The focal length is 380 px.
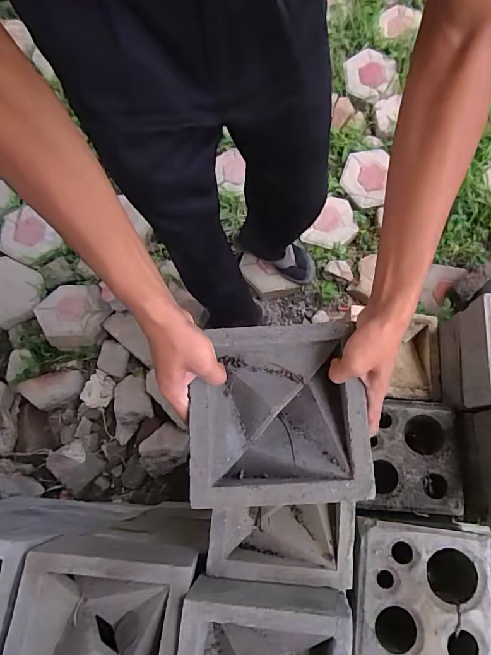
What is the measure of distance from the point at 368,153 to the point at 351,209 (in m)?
0.217

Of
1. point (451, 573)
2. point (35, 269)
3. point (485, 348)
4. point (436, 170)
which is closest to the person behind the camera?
point (436, 170)

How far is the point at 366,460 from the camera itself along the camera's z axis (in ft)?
1.293

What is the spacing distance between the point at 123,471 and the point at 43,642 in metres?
0.645

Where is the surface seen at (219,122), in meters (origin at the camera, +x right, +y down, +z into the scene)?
(-0.031, -0.274, 0.555)

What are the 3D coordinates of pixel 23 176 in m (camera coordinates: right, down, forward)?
(-0.185, -0.125, 0.357)

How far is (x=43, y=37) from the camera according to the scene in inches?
18.91

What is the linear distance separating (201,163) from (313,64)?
20.2 cm

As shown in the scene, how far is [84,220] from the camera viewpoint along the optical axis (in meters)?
0.381

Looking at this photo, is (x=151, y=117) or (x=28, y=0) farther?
(x=151, y=117)

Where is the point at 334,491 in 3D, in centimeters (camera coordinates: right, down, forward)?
(9.7, 17.7, 38.8)

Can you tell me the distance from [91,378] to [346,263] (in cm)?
86.0

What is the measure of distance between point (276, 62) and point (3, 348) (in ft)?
3.787

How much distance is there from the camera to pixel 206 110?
1.768 feet

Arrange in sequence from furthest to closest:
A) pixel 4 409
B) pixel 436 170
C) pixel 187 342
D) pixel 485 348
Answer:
1. pixel 4 409
2. pixel 485 348
3. pixel 187 342
4. pixel 436 170

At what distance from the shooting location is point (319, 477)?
0.413m

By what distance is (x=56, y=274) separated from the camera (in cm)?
133.2

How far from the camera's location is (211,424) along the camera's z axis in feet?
1.426

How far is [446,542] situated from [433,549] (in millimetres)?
24

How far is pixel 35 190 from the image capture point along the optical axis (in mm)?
361

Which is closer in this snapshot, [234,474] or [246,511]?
[234,474]

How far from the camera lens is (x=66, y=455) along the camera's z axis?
1121mm
